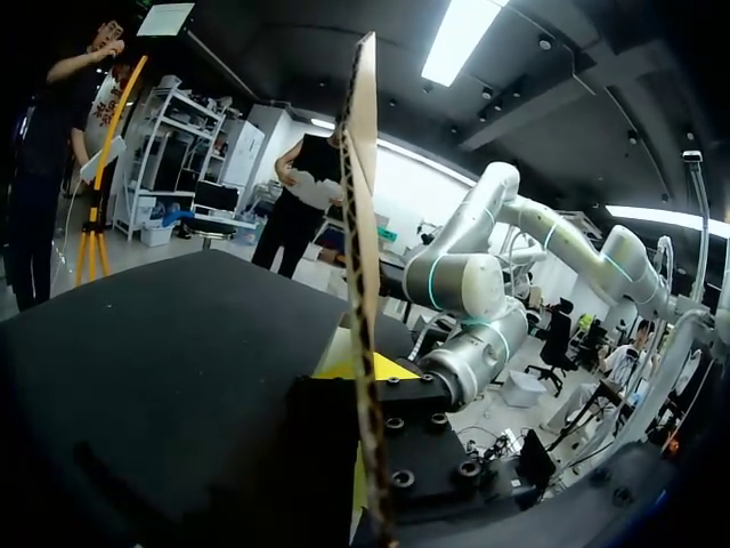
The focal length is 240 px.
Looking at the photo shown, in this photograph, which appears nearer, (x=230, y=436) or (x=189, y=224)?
(x=230, y=436)

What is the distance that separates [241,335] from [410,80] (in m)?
3.936

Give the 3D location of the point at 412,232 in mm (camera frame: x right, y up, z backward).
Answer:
(922, 729, -4814)

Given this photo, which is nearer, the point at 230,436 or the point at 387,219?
the point at 230,436

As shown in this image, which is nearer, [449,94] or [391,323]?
[391,323]

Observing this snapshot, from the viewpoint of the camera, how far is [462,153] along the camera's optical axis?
4.158 m

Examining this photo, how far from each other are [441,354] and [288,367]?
23.0 cm

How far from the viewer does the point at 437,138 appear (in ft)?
13.407

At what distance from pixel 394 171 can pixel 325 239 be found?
193.7 centimetres

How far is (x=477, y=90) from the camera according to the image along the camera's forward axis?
94.99 inches

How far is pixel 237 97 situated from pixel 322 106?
1777mm

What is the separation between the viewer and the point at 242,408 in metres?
0.226

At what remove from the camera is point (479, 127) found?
3.031 meters

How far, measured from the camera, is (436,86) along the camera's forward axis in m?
2.710

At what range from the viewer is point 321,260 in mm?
4203

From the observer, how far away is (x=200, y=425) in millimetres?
170

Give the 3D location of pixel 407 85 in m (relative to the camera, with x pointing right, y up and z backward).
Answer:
(0.643, 2.886, -2.962)

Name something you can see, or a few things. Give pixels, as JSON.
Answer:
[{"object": "raised panel", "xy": [363, 227]}]
